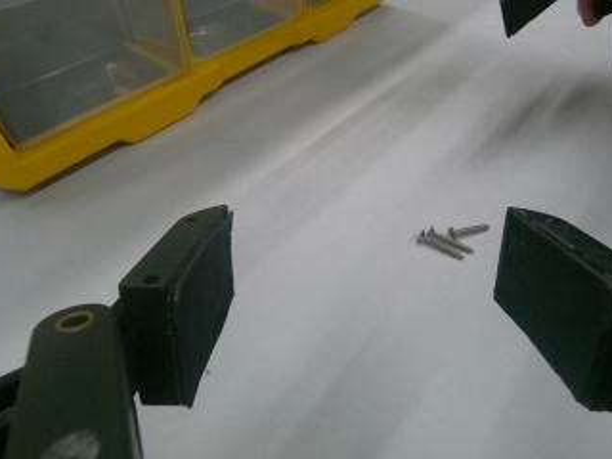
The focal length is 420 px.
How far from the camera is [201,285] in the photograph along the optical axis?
0.084 meters

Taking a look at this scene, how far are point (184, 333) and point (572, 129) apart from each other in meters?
0.303

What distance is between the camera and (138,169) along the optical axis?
0.821ft

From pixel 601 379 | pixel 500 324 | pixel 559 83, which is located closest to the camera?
pixel 601 379

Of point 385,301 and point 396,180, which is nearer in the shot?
point 385,301

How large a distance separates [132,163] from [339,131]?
13.1 cm

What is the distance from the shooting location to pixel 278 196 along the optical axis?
0.771 ft

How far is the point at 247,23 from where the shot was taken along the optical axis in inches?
12.05

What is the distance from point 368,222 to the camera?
0.220m

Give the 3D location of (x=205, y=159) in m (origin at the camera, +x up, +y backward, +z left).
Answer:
(0.043, -0.257, 0.061)

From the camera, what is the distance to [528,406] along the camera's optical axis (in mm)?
155

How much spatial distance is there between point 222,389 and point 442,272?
112 millimetres

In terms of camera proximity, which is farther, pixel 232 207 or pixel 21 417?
pixel 232 207

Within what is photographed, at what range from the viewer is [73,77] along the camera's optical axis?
0.226m

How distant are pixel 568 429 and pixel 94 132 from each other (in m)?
0.270

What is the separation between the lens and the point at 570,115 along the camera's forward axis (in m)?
0.290

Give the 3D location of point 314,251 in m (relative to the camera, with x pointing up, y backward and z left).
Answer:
(-0.011, -0.208, -0.004)
